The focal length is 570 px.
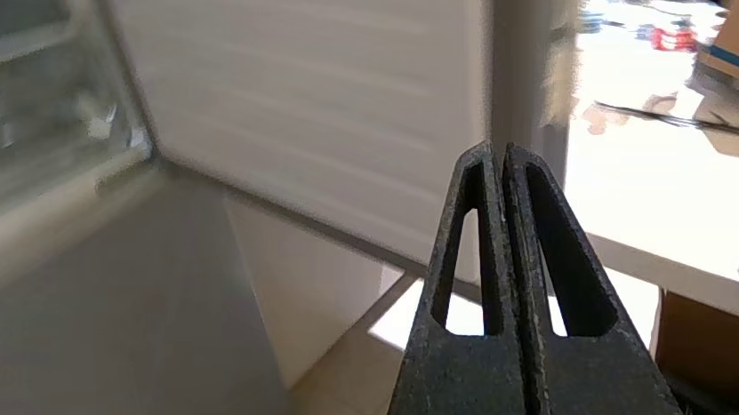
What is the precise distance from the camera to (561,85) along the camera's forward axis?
44.0cm

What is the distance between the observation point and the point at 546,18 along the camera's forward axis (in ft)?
1.253

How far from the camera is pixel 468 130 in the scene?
1.539 feet

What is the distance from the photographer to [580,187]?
0.627m

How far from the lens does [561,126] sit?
18.30 inches

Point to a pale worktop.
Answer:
[662,186]
